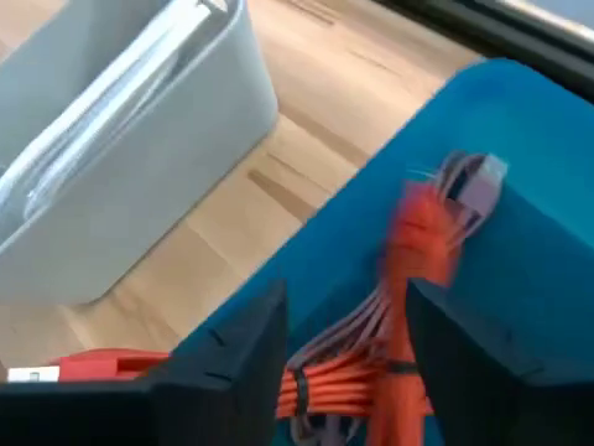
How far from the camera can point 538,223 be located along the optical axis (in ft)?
0.607

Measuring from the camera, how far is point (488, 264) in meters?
0.186

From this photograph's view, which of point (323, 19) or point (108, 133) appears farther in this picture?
point (323, 19)

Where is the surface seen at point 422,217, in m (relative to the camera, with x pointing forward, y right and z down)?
(0.174, 0.055, -0.002)

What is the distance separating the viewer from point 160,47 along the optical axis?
16.3 cm

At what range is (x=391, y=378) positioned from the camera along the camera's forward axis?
149 mm

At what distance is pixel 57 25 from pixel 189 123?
139 millimetres

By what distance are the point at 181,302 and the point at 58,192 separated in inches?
3.50

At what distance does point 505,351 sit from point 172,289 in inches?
7.73

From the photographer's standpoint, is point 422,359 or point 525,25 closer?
point 422,359

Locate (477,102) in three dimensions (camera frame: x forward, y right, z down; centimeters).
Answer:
(16.2, 7.4, -5.0)

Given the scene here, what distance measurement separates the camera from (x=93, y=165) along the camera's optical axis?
16.7cm

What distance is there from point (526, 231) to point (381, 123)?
0.096 meters

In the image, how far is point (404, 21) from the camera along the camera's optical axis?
246 millimetres

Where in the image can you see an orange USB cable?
[399, 335]

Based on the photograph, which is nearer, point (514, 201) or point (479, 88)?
point (479, 88)

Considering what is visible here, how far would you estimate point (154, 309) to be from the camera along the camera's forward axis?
229 millimetres

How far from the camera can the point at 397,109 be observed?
228 mm
